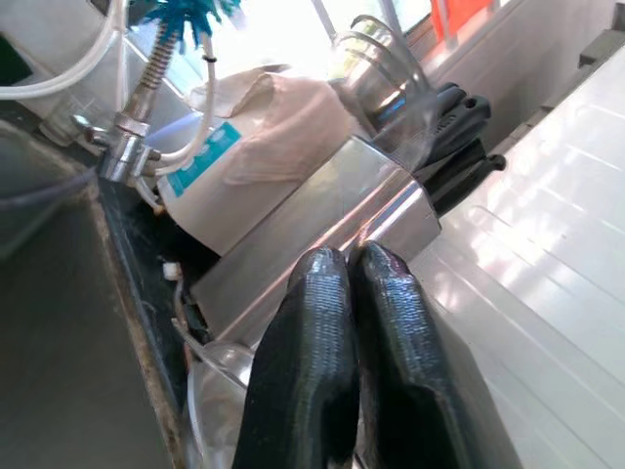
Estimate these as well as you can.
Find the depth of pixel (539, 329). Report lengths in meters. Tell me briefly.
Looks like 0.545 m.

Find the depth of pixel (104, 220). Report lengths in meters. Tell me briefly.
Looks like 0.379 m.

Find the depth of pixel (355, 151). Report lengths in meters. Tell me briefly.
Looks like 0.390 m.

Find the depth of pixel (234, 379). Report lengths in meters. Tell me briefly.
Looks like 0.292 m.

